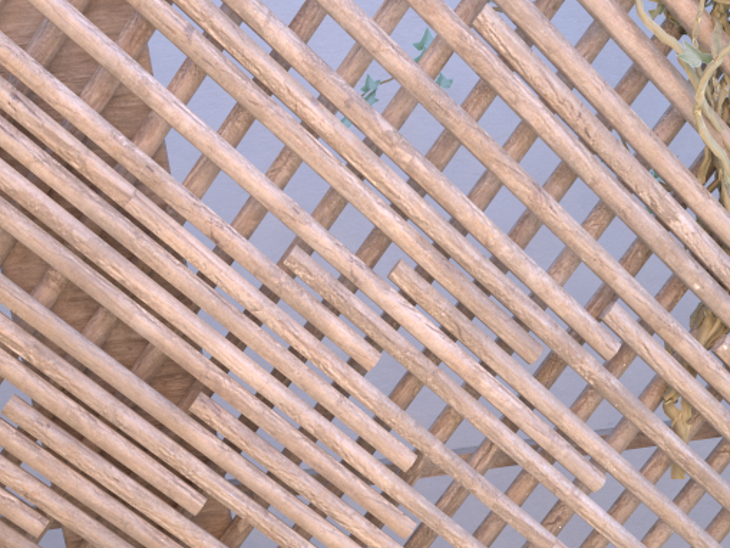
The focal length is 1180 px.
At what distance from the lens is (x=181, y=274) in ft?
5.70

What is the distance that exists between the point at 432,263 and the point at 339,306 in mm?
143

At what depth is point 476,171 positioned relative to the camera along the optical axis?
327 cm

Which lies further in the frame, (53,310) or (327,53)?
(327,53)

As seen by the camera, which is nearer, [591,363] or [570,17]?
[591,363]

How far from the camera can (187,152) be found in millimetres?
3249

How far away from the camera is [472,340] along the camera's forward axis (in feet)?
5.88

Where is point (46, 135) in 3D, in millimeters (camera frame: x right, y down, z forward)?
(-397, -152, 1717)

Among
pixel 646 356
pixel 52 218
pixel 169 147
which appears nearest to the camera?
pixel 52 218

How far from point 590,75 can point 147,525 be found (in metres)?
0.87

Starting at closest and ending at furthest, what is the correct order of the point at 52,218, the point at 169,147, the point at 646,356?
1. the point at 52,218
2. the point at 646,356
3. the point at 169,147

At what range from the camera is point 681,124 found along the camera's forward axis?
6.25ft

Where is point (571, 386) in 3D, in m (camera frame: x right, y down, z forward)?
(0.55, 0.28, 3.28)

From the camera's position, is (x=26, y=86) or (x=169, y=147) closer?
(x=26, y=86)

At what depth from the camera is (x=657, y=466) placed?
1.90 metres

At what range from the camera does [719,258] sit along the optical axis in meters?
1.84

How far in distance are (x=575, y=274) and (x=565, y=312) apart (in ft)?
4.89

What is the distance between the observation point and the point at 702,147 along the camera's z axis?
3289 millimetres

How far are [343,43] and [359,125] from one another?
1515 mm

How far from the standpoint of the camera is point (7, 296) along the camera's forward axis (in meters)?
1.71

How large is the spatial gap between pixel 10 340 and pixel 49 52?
14.2 inches

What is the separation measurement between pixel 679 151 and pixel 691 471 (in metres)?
1.58

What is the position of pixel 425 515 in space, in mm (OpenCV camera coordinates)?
(85, 339, 1782)
